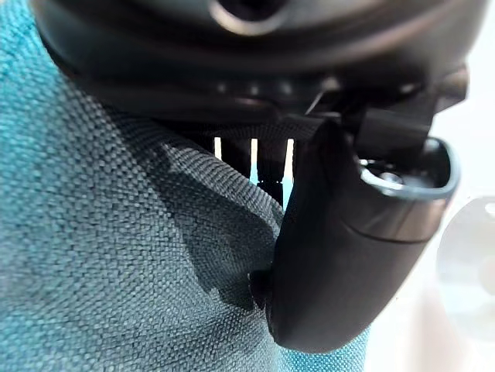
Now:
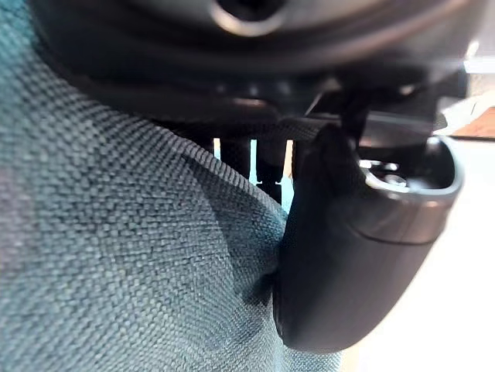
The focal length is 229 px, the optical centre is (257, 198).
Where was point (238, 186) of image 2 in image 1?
moved
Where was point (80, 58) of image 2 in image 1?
moved
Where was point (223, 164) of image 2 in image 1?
moved
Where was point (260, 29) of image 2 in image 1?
moved
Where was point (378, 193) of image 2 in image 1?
moved
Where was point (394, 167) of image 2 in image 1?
moved
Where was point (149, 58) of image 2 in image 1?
on the gripper
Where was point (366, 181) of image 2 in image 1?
moved
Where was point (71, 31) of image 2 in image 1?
moved
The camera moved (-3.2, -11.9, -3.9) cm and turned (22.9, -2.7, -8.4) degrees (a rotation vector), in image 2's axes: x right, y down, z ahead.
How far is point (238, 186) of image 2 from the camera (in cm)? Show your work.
Match in image 1: it moved, so can't triangulate
Depth by eye ≈ 7.3 cm
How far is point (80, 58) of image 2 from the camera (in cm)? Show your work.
Match in image 1: it moved, so can't triangulate
Depth by eye ≈ 4.5 cm
